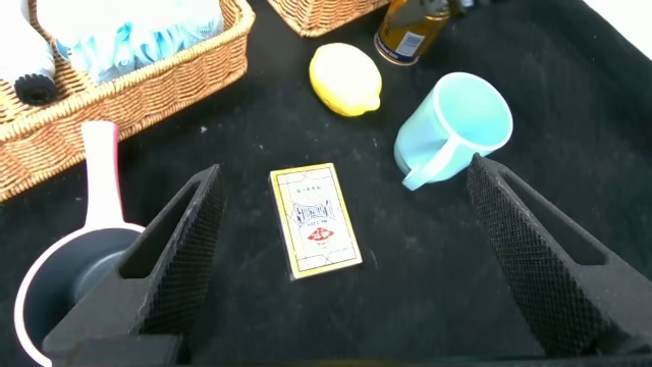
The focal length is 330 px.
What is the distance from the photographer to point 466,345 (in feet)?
0.955

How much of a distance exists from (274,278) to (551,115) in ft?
1.430

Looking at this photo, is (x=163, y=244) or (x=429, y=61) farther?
(x=429, y=61)

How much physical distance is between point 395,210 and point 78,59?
302mm

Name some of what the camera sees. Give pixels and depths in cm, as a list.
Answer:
- can (409, 38): 38.7 cm
- box (315, 221): 28.9 cm

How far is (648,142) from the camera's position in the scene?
1.578 ft

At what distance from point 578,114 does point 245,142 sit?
1.540 feet

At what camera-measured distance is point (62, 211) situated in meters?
0.259

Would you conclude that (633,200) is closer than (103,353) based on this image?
No

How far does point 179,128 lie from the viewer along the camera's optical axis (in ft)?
1.023

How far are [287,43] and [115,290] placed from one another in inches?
14.65

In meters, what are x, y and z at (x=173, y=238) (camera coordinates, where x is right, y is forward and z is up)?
(-0.035, 0.079, -0.013)

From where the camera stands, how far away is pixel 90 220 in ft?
0.699

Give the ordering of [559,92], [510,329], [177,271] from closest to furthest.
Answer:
[177,271]
[510,329]
[559,92]

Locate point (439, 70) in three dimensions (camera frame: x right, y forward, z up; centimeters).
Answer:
(15.9, 43.4, 14.7)

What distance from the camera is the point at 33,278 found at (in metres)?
0.192

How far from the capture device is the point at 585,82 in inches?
19.78

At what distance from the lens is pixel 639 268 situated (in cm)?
38.0
